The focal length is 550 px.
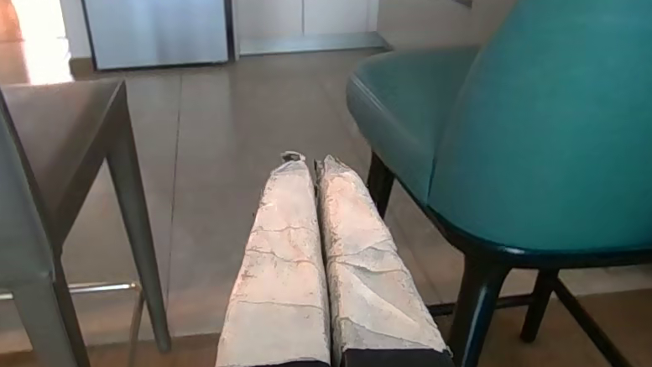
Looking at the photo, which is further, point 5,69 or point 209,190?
point 5,69

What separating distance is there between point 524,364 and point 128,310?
832 mm

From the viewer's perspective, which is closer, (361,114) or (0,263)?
(0,263)

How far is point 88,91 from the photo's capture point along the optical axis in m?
0.738

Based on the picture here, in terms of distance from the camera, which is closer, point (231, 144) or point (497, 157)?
point (497, 157)

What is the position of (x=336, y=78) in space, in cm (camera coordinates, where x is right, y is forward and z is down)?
(4.4, 240.9, -45.5)

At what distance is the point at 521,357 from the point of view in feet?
3.645

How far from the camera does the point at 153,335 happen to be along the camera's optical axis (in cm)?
105.5

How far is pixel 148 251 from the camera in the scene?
3.069 ft

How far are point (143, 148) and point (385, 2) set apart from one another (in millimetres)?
1340

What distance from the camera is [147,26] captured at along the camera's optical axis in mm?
2416

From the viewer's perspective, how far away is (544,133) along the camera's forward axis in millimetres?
420

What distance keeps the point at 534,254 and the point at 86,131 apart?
506 millimetres

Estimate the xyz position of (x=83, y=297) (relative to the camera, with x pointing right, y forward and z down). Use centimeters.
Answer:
(-56.0, 119.5, 26.4)

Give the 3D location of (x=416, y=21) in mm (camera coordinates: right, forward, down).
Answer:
(349, 2199, -631)

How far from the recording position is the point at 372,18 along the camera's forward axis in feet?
8.810

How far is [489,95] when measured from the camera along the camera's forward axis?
43.2 cm

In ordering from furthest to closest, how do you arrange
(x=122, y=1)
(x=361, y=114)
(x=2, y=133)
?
(x=122, y=1) > (x=361, y=114) > (x=2, y=133)

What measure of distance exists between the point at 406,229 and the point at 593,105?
1092 mm

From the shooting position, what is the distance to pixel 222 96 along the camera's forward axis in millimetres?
2224

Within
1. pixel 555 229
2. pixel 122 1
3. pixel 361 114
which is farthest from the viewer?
pixel 122 1

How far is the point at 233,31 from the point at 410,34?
829mm

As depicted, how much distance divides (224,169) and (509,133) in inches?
53.58
